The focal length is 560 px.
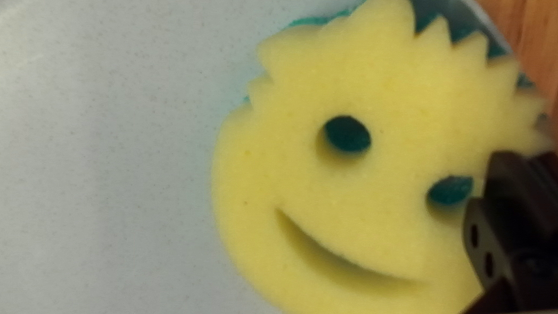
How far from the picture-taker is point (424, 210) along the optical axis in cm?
15.7

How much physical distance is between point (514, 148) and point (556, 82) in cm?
7.1

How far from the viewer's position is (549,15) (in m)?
0.195

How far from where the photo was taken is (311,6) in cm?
18.3

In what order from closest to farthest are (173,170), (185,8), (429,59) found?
(429,59) → (185,8) → (173,170)

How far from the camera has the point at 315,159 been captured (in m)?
0.159

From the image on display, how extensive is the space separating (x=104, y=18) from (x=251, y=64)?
47mm

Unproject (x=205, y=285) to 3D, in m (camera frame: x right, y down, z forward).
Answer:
(-0.029, 0.051, 0.221)

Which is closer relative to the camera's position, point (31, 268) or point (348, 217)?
point (348, 217)

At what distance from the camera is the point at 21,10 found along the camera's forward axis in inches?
6.91

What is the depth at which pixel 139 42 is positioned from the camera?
0.598 feet

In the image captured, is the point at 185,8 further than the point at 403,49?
Yes

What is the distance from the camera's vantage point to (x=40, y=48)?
18.0cm

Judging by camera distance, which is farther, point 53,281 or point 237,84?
point 53,281

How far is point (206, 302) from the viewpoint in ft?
0.735

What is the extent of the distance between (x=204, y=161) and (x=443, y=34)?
0.093 m

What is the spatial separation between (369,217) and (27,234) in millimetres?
125

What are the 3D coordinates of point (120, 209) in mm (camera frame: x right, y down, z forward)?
(-57, 19, 205)

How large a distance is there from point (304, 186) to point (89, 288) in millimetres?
106

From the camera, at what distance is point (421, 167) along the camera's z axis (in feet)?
0.505

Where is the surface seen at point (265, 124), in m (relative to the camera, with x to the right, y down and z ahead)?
(-0.004, -0.009, 0.159)

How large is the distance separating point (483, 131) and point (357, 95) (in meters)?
0.035

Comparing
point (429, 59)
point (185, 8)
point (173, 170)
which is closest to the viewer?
point (429, 59)
